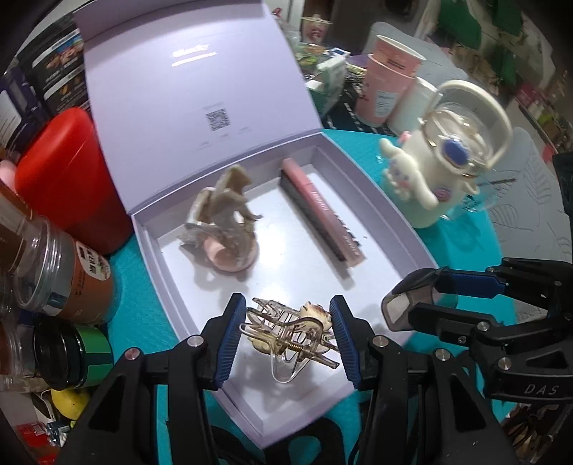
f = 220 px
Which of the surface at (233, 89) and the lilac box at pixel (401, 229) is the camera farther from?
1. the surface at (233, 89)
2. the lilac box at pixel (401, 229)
2.
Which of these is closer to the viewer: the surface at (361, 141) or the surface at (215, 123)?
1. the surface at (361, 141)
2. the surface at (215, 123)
2.
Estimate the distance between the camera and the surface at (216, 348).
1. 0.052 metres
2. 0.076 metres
2.
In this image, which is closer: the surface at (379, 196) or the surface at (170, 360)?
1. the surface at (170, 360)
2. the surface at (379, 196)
1.
